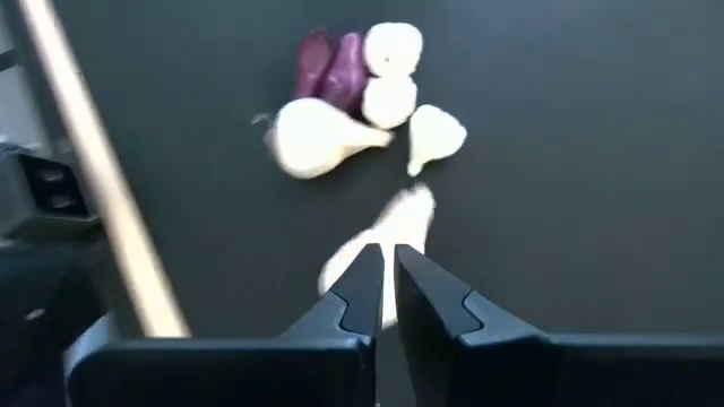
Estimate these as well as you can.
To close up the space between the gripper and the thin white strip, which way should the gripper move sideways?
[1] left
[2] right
[1]
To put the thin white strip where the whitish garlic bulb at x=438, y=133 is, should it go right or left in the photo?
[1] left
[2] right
[2]
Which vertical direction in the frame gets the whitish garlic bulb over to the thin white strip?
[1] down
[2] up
[1]
